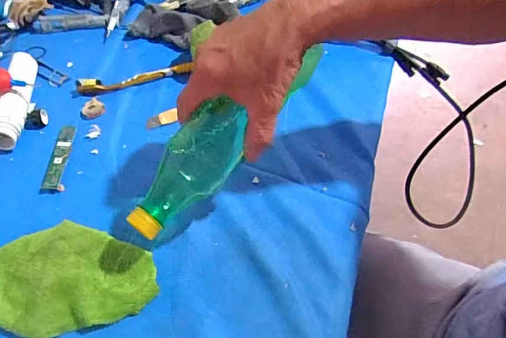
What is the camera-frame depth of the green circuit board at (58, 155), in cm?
45.9
